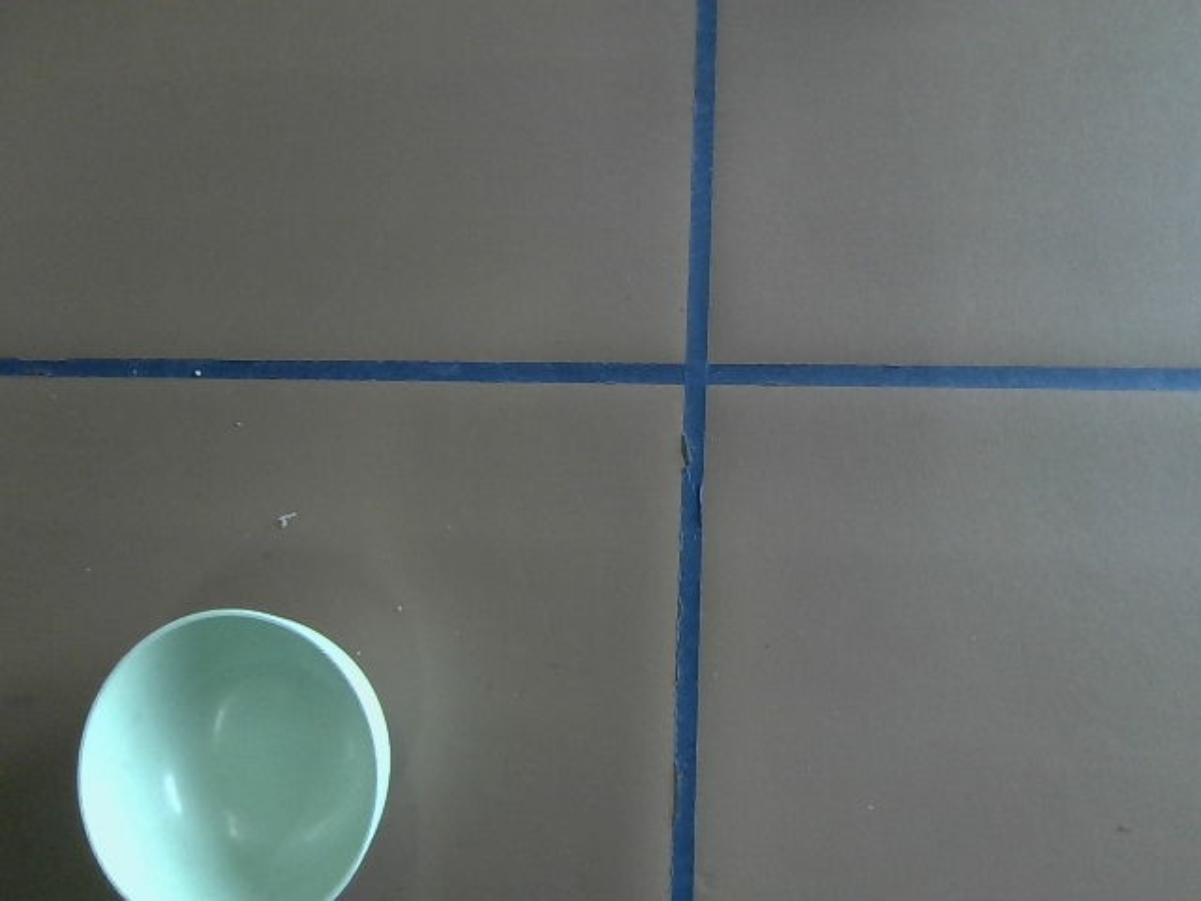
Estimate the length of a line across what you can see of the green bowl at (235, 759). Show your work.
True size ≈ 13.1 cm
Edges: (79, 755), (389, 755)
Size in the image = 389 − 79 = 310 px
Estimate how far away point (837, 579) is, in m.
0.394
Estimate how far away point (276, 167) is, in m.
0.448
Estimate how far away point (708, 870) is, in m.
0.388
